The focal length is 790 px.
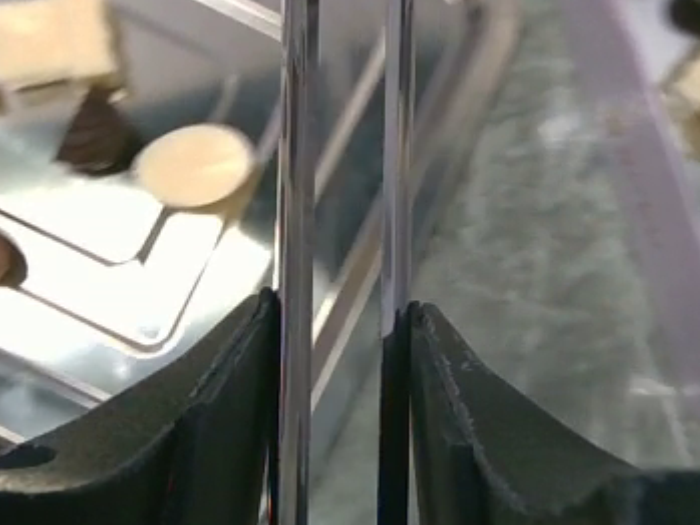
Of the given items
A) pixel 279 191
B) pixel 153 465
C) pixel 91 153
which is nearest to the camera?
pixel 153 465

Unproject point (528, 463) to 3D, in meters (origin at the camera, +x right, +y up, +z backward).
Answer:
(0.017, -0.019, -0.076)

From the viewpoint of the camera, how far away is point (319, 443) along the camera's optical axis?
10.91 inches

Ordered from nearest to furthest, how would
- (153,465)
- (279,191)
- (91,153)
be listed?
(153,465) < (91,153) < (279,191)

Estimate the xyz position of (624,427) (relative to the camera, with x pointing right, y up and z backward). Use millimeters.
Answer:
(103, -62, -294)

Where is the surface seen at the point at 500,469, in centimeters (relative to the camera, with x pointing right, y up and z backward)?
(1.4, -1.9, -7.3)

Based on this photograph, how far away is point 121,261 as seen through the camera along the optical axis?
0.28 m

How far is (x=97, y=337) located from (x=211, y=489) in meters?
0.20

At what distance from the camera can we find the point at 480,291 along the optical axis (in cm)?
29.4

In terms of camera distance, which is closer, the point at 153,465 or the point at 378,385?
the point at 153,465

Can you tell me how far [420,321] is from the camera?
13.2 centimetres

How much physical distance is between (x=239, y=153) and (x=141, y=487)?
21.0cm

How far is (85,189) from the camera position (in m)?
0.28

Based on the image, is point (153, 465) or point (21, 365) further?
point (21, 365)

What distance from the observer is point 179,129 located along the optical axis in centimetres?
28.9

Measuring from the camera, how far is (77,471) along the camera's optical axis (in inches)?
2.80

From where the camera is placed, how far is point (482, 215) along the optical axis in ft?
0.97

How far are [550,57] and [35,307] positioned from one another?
0.21 meters

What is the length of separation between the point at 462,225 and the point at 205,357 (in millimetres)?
196

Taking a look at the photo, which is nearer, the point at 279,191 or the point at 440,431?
the point at 440,431

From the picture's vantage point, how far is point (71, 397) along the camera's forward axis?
27.9cm

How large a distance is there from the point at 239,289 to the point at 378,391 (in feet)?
0.20
